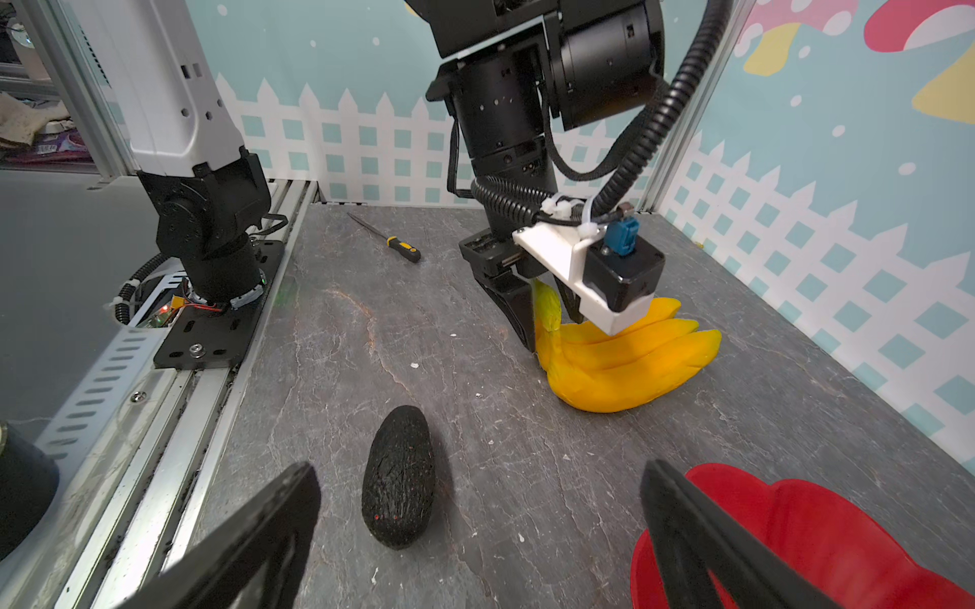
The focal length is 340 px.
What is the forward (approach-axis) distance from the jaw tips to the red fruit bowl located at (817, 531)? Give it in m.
0.085 m
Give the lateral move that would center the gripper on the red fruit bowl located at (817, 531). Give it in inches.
right: 9.9 in
